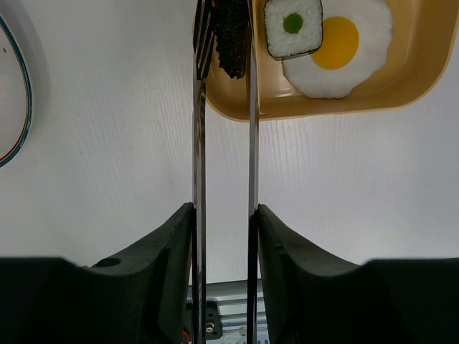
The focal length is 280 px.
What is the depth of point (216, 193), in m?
0.304
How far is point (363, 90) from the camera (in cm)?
24.8
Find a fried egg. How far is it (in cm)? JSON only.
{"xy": [357, 25], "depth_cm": 22.2}
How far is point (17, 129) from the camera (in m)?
0.258
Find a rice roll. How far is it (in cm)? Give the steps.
Pixel: (292, 21)
Edges: (265, 29), (322, 29)
Span in pixels = 322 - 265 = 57 px
Real span ≈ 4.1 cm
Distance from the camera = focal length × real span / span in pixels = 280 × 4.1 / 57 = 20.1 cm
